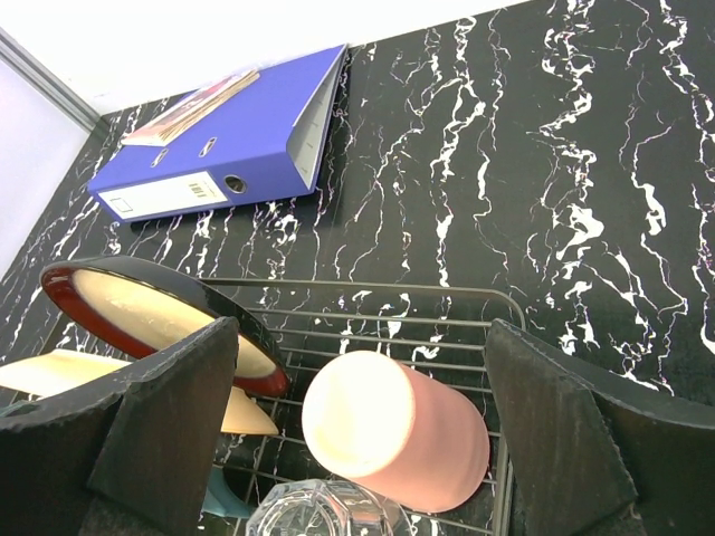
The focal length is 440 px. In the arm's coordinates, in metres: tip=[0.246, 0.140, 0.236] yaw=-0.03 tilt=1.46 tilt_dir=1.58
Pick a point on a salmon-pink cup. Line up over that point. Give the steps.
Salmon-pink cup: at (385, 427)
Going straight down, the gripper lands at: (420, 394)
Error right in the image ≈ -0.017 m
Error up in the image ≈ -0.015 m
Image right, in the arm's axes = (cos(yaw), sin(yaw)) = (cos(-0.03), sin(-0.03)) = (1.000, -0.030)
Image up, in the arm's axes = (-sin(yaw), cos(yaw)) = (0.030, 1.000)
Move = error right · image right + error up · image up = -0.017 · (1.000, -0.030) + (-0.015) · (0.030, 1.000) = (-0.017, -0.014) m
Goal = tip + move = (0.246, 0.140) + (-0.017, -0.014) = (0.229, 0.126) m
Distance to move = √((-0.017)² + (-0.014)²) = 0.022 m
Lined up before moving (within 0.02 m)? 0.022 ≥ 0.02, so no
